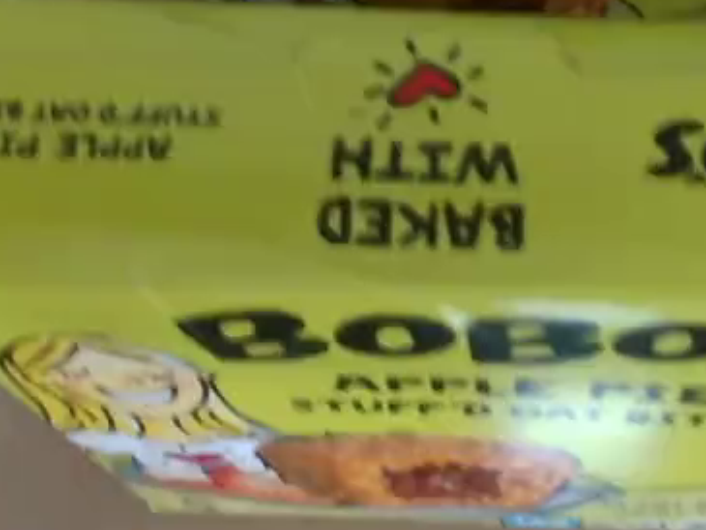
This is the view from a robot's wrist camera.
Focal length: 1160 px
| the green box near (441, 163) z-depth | 0.168 meters. |
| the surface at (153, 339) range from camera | 0.189 meters. |
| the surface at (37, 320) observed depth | 0.184 meters. |
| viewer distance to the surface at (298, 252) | 0.167 meters. |
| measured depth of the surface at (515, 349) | 0.181 meters. |
